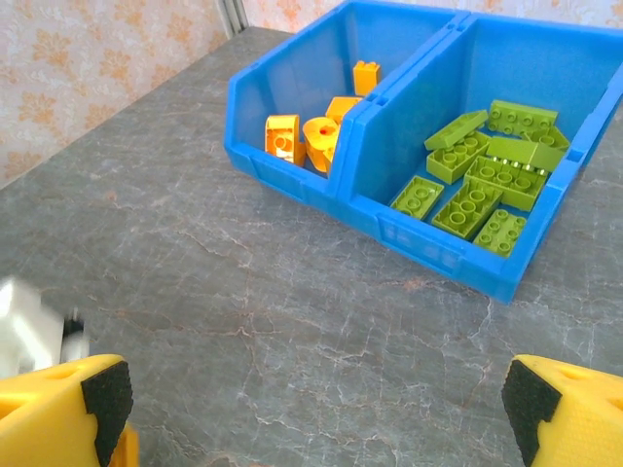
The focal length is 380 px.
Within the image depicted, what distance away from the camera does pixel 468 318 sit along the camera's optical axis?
0.297m

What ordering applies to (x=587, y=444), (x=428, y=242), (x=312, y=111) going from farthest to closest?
(x=312, y=111)
(x=428, y=242)
(x=587, y=444)

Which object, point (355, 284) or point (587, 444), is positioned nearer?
point (587, 444)

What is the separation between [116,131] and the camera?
0.567 m

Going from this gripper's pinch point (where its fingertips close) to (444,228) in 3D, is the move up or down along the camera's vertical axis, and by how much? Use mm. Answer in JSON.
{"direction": "up", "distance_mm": 37}

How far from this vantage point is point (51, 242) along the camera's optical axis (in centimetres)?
43.4

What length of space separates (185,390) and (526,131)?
0.409 metres

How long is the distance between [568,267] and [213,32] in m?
0.745

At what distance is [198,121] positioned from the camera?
0.546m

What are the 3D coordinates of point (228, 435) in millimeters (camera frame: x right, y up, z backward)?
(-63, -148, -272)

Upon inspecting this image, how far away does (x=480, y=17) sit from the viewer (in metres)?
0.367

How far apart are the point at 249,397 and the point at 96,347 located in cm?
15.5

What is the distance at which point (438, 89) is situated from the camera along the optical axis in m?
0.361

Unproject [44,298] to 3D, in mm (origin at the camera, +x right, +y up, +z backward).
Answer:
(-276, -69, -384)

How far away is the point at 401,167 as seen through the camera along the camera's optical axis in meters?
0.368

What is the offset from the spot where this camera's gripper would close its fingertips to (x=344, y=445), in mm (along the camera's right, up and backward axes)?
(19, -111, -163)

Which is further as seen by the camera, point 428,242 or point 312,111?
point 312,111

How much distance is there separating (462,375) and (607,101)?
0.711 feet

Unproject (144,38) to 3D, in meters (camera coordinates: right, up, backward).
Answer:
(-0.302, 0.339, -0.667)

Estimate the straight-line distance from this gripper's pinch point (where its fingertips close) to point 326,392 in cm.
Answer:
20.5

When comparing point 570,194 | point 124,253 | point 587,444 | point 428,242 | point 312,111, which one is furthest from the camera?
point 312,111

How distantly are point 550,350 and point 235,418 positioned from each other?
0.769 ft

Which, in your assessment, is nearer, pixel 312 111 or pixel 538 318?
pixel 538 318

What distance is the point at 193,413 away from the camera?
286 millimetres

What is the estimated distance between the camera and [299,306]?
329mm

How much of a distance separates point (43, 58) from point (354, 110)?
0.542 meters

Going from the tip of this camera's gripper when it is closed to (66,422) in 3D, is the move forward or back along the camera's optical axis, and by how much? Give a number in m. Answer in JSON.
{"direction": "back", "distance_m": 0.022}
